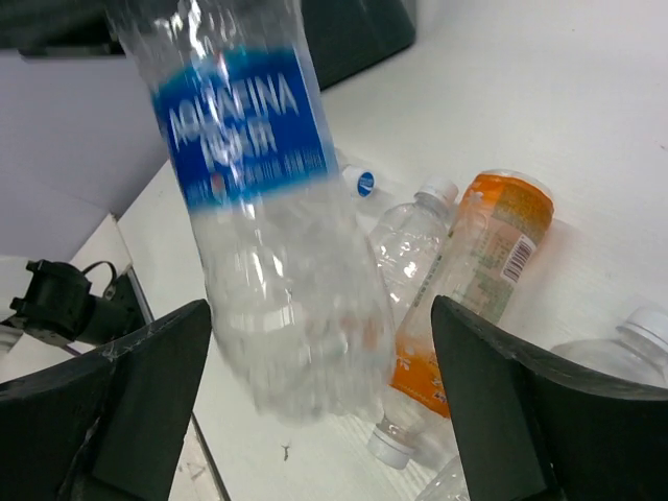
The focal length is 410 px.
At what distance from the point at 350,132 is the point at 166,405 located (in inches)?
17.09

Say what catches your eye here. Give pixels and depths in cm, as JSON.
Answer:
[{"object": "orange bottle", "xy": [491, 271], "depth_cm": 27.5}]

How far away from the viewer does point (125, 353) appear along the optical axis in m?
0.093

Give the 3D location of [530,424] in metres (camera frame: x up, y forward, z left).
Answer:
(-0.031, 0.073, -0.035)

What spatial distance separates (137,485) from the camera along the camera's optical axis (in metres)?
0.093

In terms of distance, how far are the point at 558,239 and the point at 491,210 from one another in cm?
7.2

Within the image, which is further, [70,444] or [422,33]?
[422,33]

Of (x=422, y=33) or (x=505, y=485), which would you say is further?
(x=422, y=33)

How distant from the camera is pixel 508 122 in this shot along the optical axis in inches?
14.94

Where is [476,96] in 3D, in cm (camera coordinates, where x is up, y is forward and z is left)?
(15.8, 41.3, -14.2)

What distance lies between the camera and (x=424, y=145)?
1.391ft

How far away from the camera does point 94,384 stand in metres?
0.078

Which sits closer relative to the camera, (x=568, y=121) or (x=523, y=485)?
(x=523, y=485)

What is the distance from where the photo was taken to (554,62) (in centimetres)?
38.0

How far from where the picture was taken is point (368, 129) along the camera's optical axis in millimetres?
478

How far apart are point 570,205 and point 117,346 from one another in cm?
32.6

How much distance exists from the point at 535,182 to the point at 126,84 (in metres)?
0.662

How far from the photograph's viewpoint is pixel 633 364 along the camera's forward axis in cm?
21.5
